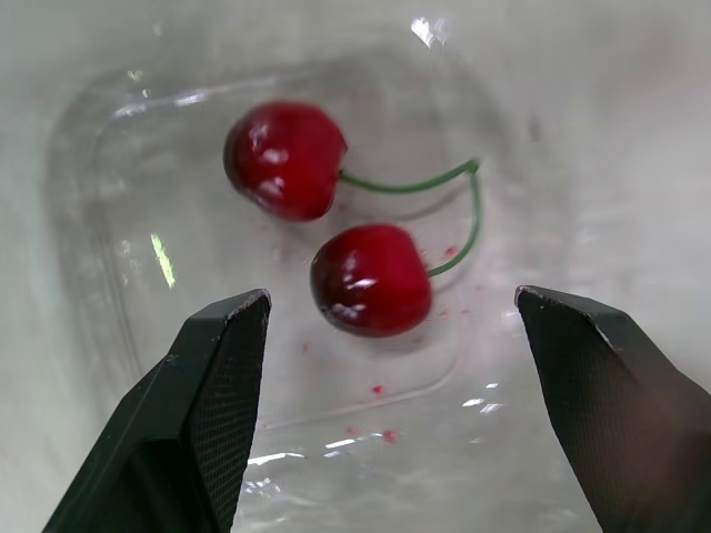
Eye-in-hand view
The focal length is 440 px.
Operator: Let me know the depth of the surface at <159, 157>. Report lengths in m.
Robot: 0.120 m
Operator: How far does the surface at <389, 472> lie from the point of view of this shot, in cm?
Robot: 12.6 cm
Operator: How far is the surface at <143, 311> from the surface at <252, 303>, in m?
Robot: 0.048 m
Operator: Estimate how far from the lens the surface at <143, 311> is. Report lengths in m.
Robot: 0.122 m
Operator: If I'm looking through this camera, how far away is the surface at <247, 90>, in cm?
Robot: 12.0 cm
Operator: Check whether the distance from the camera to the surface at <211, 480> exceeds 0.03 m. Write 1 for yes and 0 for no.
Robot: 1
